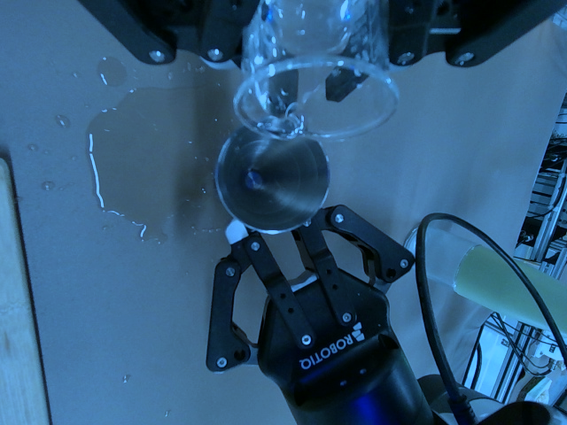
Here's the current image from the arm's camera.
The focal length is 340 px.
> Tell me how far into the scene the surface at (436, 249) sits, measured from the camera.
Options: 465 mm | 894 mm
465 mm
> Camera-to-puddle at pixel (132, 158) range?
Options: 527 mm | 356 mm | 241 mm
241 mm
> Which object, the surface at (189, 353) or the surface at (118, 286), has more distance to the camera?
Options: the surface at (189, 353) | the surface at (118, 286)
the surface at (189, 353)
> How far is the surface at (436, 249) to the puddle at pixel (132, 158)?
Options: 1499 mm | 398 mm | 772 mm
398 mm
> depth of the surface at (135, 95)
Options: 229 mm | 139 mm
229 mm
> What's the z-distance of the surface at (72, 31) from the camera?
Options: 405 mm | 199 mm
199 mm
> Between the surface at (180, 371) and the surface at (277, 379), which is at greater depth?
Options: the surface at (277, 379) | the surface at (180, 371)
the surface at (180, 371)
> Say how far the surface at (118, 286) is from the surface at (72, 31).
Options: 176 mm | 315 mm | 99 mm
176 mm
